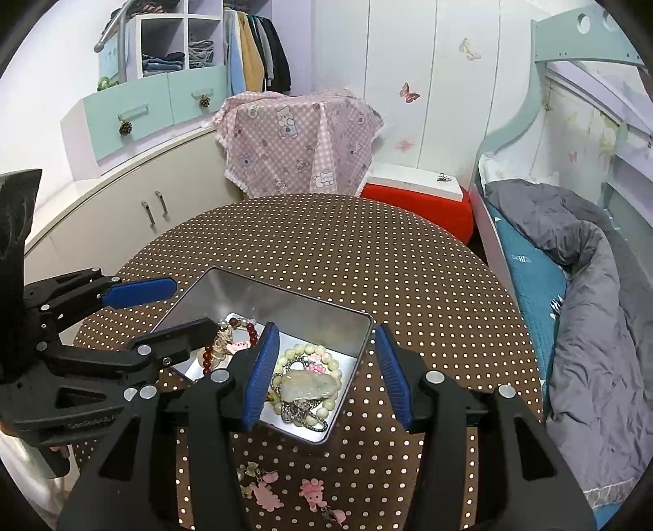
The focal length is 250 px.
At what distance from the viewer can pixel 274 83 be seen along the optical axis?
1.100 meters

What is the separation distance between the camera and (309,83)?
122.2 cm

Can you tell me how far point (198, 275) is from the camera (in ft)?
0.936

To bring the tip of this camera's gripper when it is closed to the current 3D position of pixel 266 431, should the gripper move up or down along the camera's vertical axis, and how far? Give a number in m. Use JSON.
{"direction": "down", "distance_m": 0.088}

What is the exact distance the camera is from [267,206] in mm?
406

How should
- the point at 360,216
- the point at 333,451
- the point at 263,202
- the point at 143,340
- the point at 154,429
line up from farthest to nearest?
the point at 263,202 > the point at 360,216 > the point at 333,451 > the point at 143,340 > the point at 154,429

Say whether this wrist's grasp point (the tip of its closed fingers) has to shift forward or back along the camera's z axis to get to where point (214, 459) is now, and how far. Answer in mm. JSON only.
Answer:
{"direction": "back", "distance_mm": 87}

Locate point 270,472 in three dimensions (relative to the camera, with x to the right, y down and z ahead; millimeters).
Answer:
(-38, 143, 129)

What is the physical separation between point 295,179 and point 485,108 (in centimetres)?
120.3

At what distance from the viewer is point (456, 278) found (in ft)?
0.918

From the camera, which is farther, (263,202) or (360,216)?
(263,202)

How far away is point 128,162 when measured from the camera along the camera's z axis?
58.8 cm

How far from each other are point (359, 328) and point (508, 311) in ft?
0.667

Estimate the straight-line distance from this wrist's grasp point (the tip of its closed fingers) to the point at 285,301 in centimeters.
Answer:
6.7

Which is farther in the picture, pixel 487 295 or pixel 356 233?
pixel 356 233

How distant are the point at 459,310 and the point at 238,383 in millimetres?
243

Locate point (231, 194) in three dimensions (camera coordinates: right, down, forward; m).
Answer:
(-0.436, -0.336, 1.092)

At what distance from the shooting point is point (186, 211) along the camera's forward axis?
84.7cm

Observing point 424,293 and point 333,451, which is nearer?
point 333,451

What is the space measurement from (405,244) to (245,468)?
0.311 metres

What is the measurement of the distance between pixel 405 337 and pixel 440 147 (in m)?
1.481

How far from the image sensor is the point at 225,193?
1047 millimetres

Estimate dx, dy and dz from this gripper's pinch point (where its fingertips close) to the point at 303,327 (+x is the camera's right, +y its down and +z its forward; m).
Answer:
(-0.019, 0.013, 0.073)

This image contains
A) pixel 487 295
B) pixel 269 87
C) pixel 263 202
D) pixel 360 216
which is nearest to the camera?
pixel 487 295

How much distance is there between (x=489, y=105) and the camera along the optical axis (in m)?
1.010

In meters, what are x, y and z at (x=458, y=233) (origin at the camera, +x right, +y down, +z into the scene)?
(0.747, -0.185, 1.267)

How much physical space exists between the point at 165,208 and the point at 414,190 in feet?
3.873
